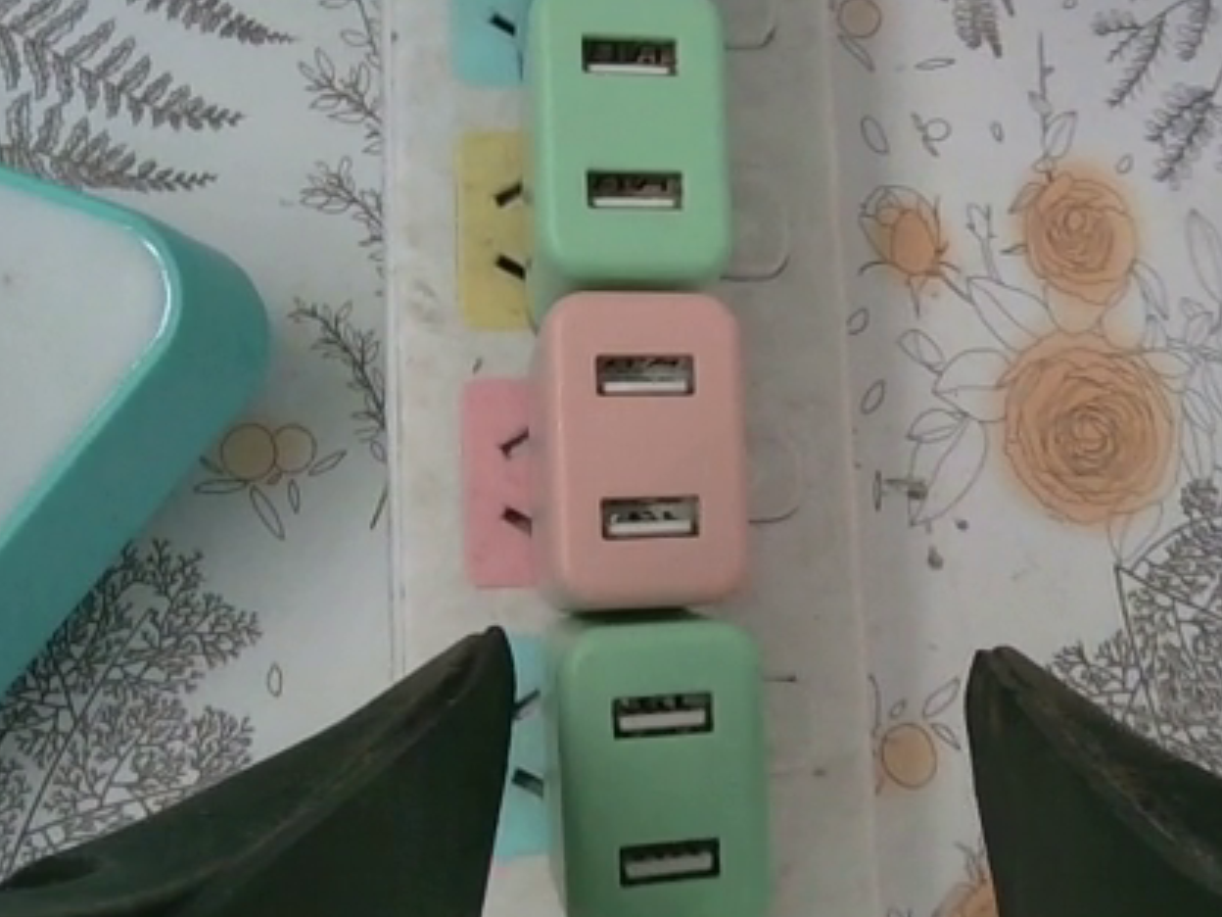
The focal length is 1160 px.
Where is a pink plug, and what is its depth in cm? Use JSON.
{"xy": [638, 395], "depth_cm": 14.6}
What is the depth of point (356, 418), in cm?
21.2
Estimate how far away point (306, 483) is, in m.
0.209
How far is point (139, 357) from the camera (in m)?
0.159
